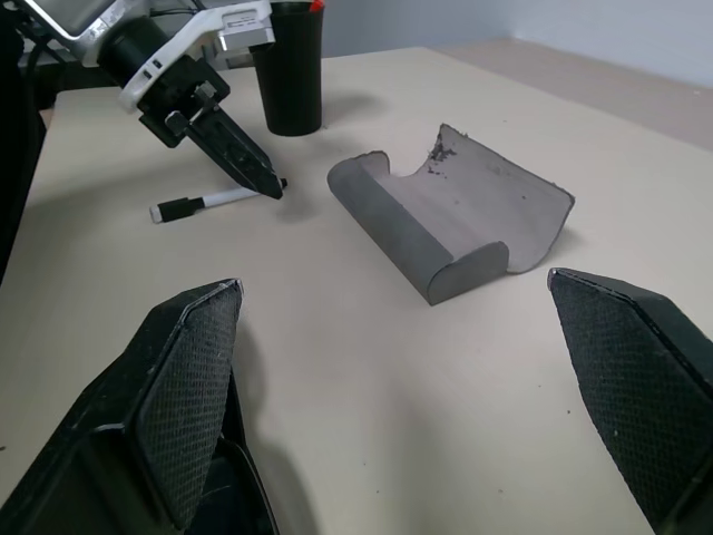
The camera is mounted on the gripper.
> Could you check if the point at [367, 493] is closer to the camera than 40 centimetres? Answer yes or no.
Yes
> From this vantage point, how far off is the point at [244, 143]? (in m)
Estimated at 0.282 metres.
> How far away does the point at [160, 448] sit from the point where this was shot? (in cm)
Approximately 6.2 centimetres.
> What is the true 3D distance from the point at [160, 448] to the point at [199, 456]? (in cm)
I get 1.3 centimetres.
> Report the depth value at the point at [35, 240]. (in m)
Looks like 0.305 metres.
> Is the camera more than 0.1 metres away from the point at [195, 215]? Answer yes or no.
Yes
